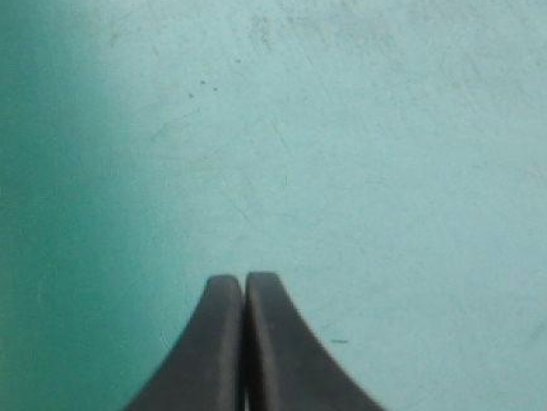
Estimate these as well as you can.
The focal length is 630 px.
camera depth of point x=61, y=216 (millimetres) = 360
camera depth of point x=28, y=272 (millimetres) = 343
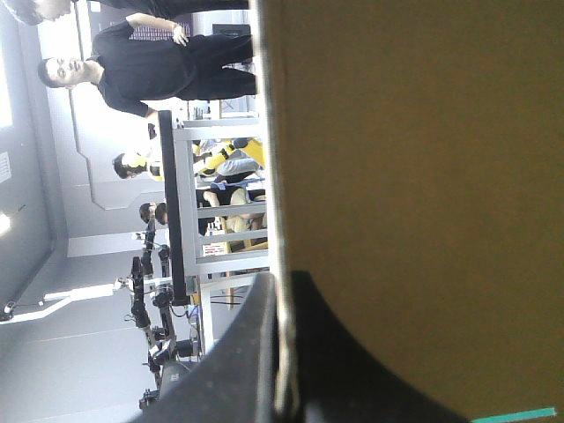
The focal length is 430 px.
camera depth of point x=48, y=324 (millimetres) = 3868
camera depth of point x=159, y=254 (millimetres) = 2236
